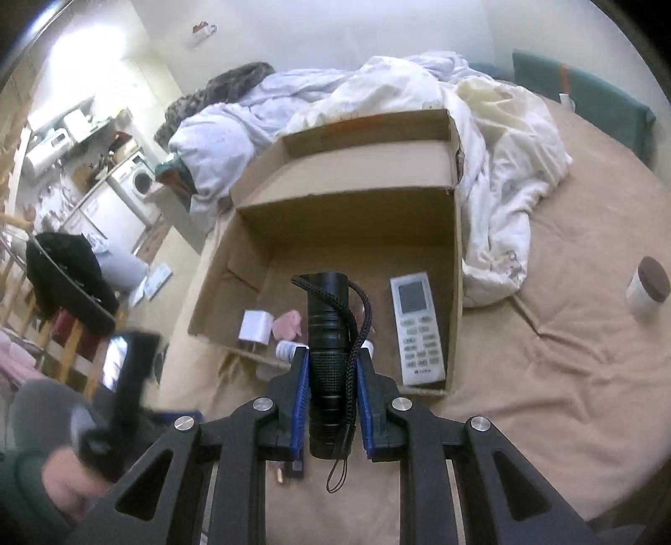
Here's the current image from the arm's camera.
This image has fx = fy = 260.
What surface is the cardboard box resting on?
A bed with a tan sheet

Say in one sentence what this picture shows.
A gripper is holding a black cylindrical object with a cord over an open cardboard box of small items in a lived-in room.

Range to the white remote at pixel (417, 327) in centimeters?
25.7

distance from camera to the washing machine at pixel (139, 180) in centimeters?
208.2

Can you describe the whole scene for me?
A black gripper holds a black cylindrical object with a wrist cord in front of an open cardboard box on a bed with a tan sheet. The box holds a white remote, a white block and a few other small items, and rumpled white bedding lies behind it. On the left, a person's hand is partly visible, with a chair and a kitchen area with a washing machine in the background.

